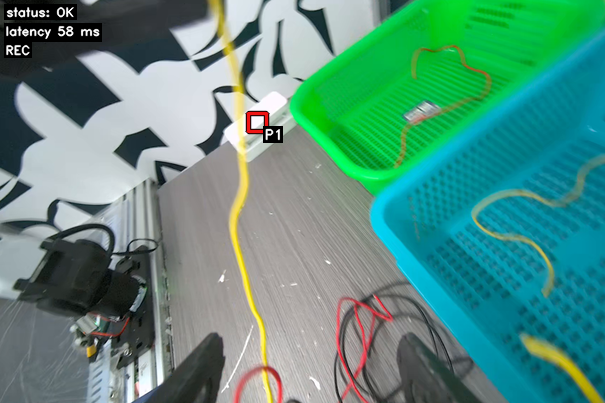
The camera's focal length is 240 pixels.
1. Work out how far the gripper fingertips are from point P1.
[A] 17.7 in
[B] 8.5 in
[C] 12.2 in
[A] 17.7 in
